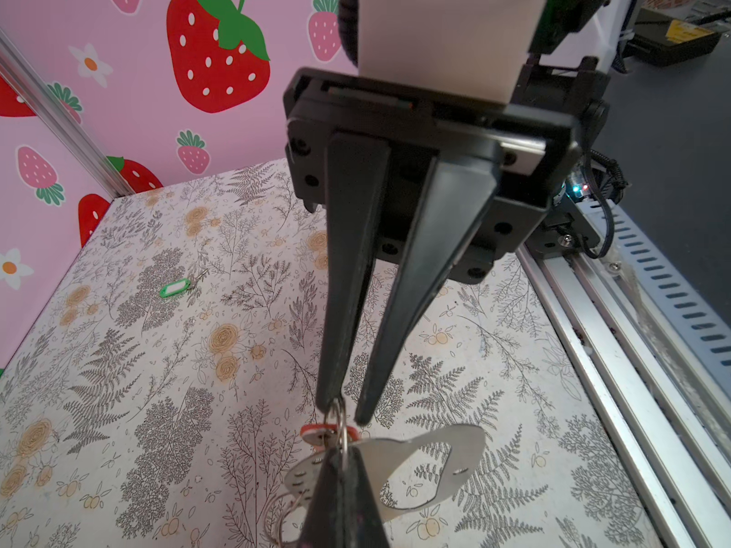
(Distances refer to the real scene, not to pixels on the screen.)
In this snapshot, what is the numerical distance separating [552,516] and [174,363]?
40.3 centimetres

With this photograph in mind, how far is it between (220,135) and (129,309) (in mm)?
382

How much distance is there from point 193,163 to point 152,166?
0.093m

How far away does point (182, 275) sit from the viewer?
45.4cm

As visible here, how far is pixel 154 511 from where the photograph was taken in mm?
265

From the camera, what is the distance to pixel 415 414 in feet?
0.942

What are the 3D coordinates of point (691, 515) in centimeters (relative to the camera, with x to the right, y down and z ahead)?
(22.8, 15.8, 22.4)

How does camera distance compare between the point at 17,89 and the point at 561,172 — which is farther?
the point at 17,89

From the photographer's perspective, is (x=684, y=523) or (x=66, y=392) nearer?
(x=684, y=523)

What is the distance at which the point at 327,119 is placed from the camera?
10.3cm

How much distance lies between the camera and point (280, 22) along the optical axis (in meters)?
0.514

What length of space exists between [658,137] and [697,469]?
41.5 cm

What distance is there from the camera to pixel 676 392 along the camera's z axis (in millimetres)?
272

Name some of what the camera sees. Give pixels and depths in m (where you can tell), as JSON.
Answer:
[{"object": "table", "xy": [488, 332], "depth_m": 0.328}, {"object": "keyring", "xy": [176, 289]}]

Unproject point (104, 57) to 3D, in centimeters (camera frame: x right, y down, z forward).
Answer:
(-45.5, -35.3, 51.8)

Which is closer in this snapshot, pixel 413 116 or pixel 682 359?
pixel 413 116

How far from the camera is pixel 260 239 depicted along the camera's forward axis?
475 mm

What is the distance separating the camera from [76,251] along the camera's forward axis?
565 millimetres
